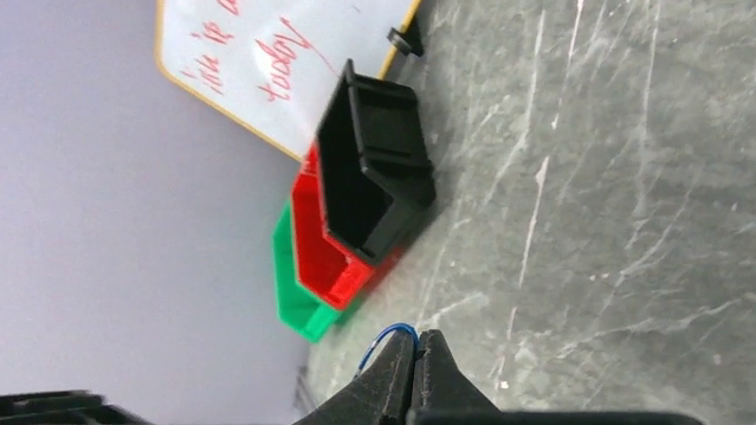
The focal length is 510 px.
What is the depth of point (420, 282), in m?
0.536
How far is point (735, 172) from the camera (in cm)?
25.1
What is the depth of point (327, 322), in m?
0.694
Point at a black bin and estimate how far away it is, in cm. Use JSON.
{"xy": [399, 169], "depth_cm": 49.1}
